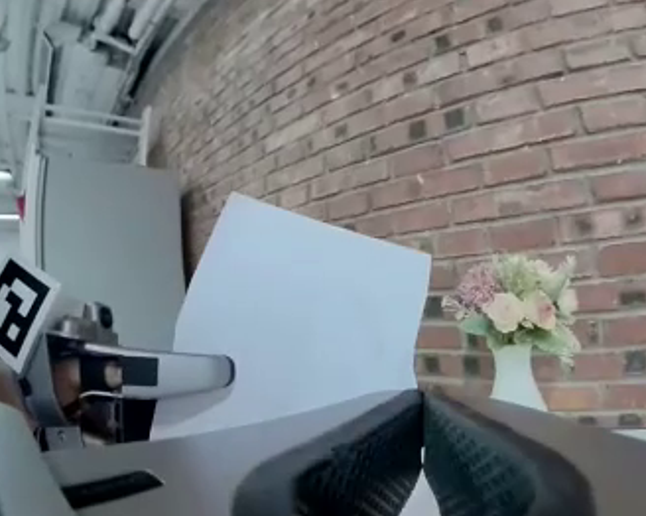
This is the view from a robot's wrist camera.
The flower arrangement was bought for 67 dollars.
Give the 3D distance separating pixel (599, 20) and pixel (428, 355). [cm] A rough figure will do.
74cm

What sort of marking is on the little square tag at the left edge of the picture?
It has a blocky black-and-white pattern, like a fiducial marker.

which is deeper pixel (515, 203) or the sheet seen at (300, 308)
pixel (515, 203)

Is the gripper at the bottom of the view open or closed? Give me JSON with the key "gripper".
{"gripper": "closed"}

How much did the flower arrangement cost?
The flower arrangement cost 67 dollars.

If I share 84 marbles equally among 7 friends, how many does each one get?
Each friend gets 12 marbles.

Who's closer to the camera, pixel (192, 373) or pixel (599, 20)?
pixel (192, 373)

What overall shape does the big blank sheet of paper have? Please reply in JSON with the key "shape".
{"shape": "rectangular"}

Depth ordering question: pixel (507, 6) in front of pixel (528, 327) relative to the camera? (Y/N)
N

